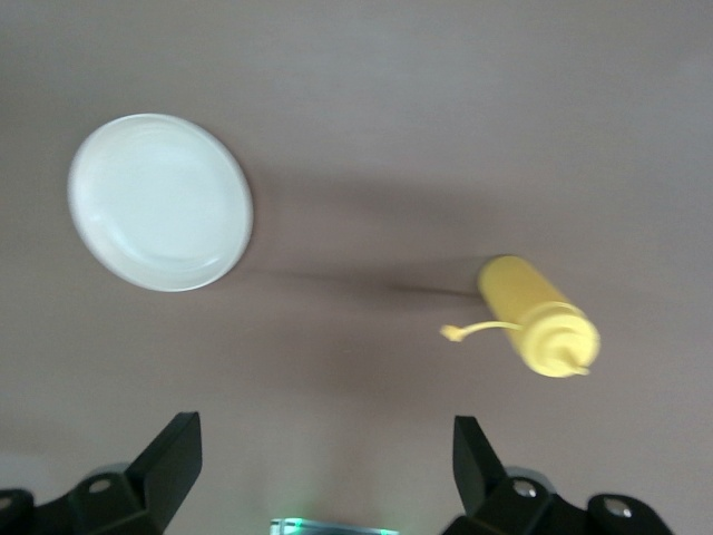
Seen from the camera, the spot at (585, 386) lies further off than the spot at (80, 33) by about 127 mm.
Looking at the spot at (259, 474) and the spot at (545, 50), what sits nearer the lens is the spot at (545, 50).
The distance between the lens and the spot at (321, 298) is 535 mm.
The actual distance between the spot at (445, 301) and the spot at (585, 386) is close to 231 mm.
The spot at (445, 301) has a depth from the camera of 533 mm.
